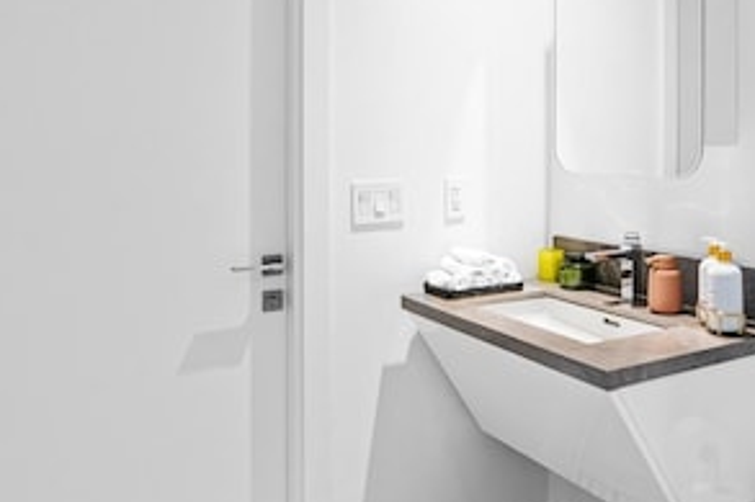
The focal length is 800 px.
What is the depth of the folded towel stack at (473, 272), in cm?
216.6
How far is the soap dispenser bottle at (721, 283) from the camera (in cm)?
173.1
